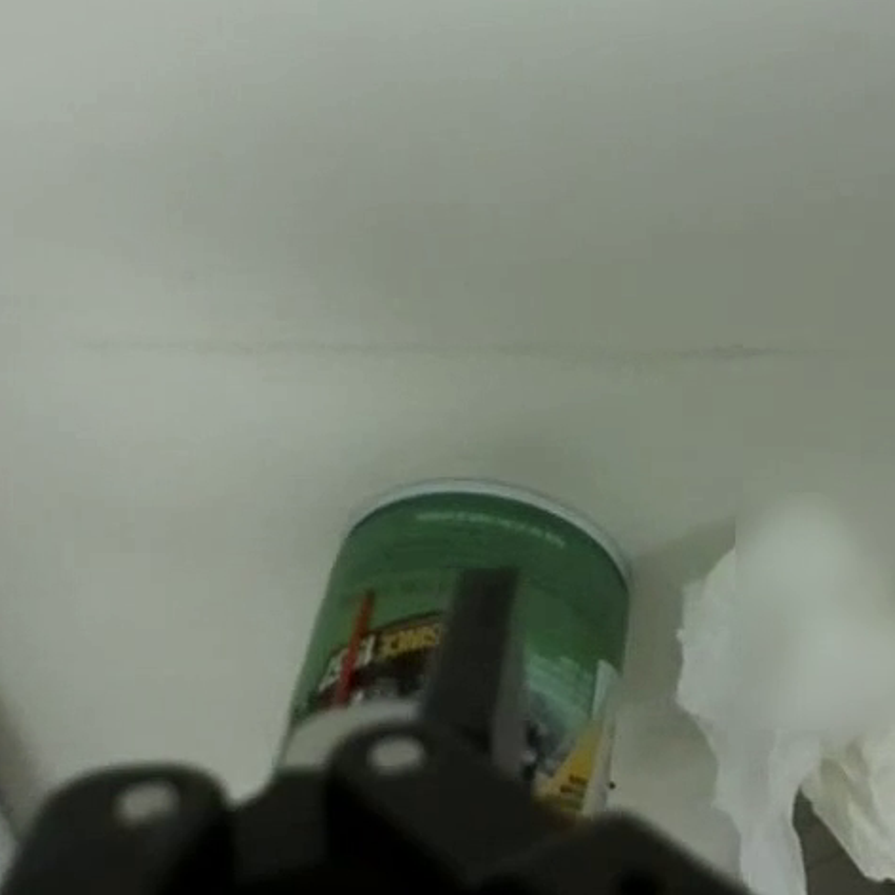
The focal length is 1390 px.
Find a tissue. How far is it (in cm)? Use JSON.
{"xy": [812, 705], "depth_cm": 26.7}
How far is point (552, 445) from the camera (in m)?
0.275
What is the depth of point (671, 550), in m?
0.296
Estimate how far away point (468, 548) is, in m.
0.276
